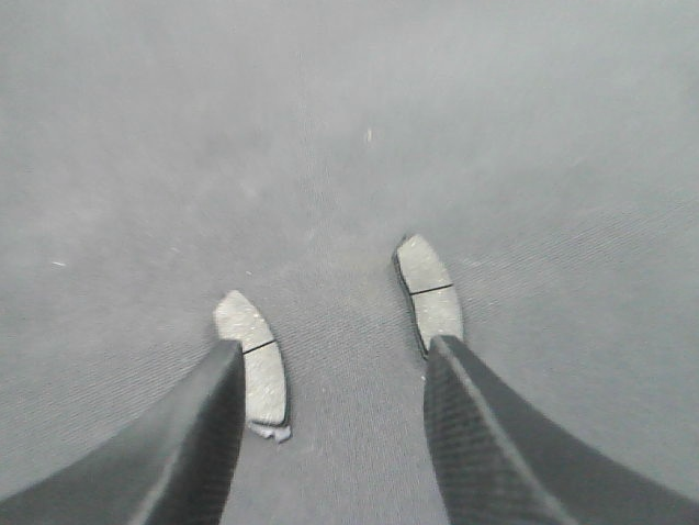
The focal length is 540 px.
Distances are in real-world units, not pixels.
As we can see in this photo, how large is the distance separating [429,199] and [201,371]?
1.212ft

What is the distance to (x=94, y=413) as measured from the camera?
1.195 feet

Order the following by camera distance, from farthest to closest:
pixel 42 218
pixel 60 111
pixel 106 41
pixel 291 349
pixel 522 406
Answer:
pixel 106 41 > pixel 60 111 > pixel 42 218 > pixel 291 349 > pixel 522 406

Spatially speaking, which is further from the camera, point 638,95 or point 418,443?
point 638,95

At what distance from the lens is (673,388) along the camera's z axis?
0.379 meters

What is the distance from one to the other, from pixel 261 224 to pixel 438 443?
0.346 m

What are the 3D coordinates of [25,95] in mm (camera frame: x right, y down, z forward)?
(-314, -163, 514)

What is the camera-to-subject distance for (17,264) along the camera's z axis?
1.379 feet

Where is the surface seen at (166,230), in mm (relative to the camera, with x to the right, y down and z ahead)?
(-149, -26, 437)

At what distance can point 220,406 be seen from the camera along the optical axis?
0.100 metres

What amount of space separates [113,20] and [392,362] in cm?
47.7

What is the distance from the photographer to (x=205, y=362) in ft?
0.363

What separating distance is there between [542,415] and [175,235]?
0.386m

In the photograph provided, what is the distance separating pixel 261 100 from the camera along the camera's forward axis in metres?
0.513

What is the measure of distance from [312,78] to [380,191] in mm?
154

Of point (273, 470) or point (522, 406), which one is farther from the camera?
point (273, 470)

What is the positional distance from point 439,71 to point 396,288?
0.814ft

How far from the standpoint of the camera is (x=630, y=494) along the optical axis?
0.069 m

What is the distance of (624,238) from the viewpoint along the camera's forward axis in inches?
17.18

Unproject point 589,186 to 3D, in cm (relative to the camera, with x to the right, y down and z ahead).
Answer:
(20.3, -6.5, 46.3)

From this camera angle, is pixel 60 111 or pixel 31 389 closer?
pixel 31 389

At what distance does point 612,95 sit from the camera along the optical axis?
51.9 centimetres

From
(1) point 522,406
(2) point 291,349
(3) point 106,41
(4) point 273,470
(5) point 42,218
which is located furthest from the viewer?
(3) point 106,41
